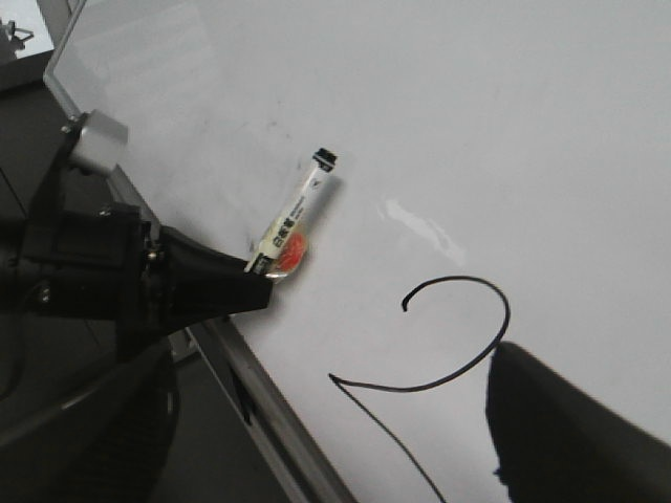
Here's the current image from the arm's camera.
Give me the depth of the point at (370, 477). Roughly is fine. About 11 in from the camera.
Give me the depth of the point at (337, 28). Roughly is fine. About 16 in from the camera.
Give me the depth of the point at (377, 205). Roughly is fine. About 13 in from the camera.
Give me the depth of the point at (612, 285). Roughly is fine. About 9 in from the camera.
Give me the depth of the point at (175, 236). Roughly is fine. About 12 in from the camera.
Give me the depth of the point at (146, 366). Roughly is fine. About 4 in from the camera.
